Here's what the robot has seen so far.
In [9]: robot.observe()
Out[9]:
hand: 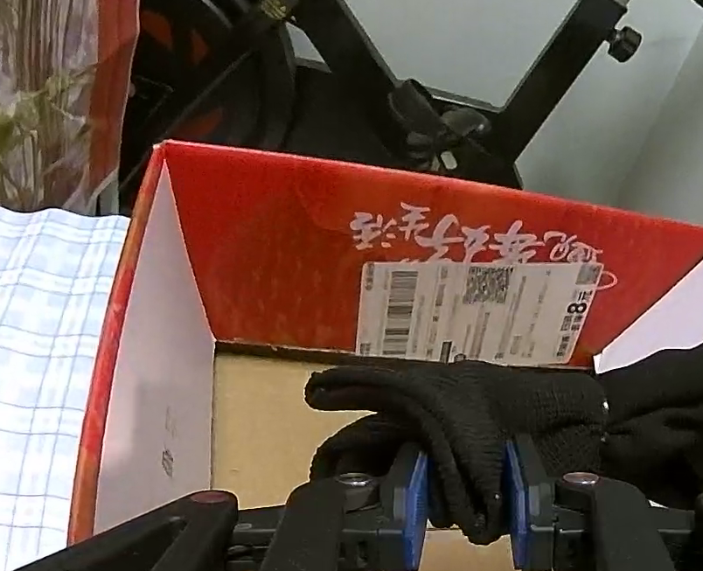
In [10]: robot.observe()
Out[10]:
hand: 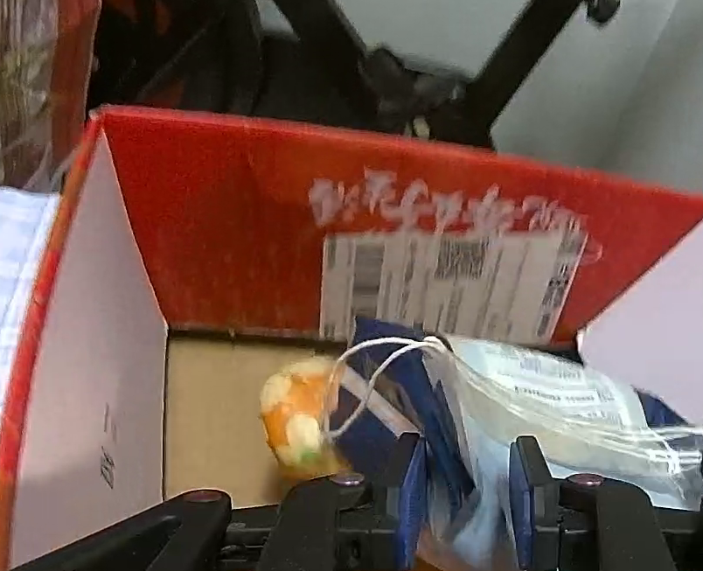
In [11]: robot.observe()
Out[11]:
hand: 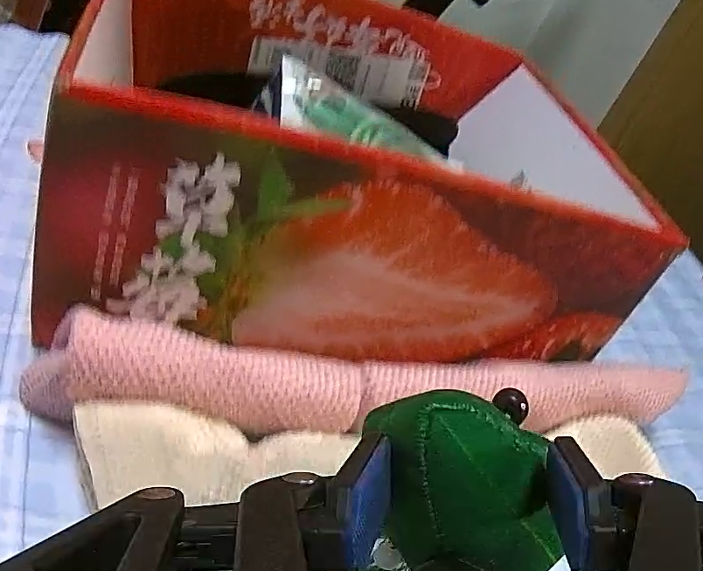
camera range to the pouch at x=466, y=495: 14 centimeters
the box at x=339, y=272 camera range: 27 centimeters
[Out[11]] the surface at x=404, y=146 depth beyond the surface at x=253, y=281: 9 centimeters
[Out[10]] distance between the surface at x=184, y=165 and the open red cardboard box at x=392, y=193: 9 centimeters
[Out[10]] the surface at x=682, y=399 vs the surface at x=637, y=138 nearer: the surface at x=682, y=399
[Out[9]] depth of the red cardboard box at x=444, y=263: 32 centimeters
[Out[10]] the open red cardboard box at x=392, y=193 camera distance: 28 centimeters
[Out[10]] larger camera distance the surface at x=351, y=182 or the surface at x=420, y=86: the surface at x=420, y=86
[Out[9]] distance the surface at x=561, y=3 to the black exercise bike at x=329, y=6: 45 centimeters
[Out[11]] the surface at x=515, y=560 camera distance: 14 centimeters
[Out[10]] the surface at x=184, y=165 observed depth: 25 centimeters
